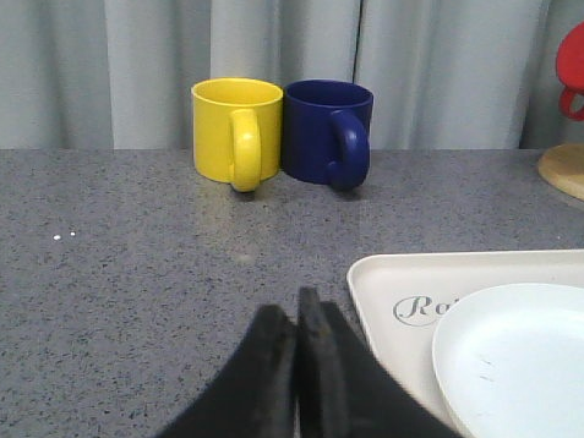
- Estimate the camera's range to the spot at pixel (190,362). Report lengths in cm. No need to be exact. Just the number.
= 36
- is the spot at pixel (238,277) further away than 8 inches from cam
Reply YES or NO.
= YES
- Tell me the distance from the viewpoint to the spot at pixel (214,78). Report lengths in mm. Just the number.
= 620
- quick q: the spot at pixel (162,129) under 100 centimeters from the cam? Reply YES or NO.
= YES
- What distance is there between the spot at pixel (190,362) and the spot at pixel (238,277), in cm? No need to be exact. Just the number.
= 10
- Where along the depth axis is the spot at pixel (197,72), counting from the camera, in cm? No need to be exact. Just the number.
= 64
